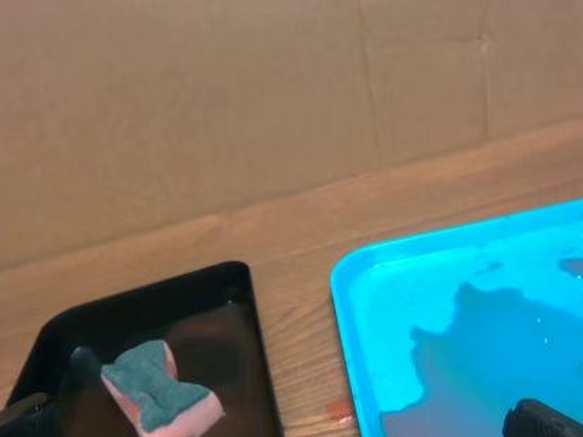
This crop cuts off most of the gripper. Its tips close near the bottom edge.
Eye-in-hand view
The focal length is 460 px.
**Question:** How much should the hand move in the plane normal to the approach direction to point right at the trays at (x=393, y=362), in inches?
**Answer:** 3.0 in to the right, 5.2 in down

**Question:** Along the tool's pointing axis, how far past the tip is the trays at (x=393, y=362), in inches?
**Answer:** 7.2 in

